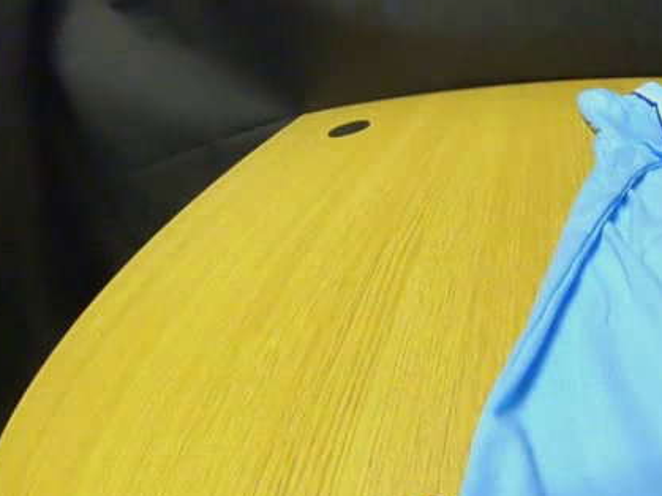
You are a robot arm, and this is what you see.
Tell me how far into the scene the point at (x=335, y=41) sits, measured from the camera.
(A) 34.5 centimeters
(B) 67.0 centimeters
(B) 67.0 centimeters
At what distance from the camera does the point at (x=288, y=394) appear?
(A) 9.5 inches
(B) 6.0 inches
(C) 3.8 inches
(A) 9.5 inches
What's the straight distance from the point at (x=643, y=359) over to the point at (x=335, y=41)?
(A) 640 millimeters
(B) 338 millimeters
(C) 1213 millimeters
(A) 640 millimeters
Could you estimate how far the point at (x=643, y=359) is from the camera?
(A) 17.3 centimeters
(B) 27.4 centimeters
(A) 17.3 centimeters
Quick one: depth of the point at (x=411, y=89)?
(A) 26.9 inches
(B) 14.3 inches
(A) 26.9 inches
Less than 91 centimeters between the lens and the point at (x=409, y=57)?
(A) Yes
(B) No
(A) Yes
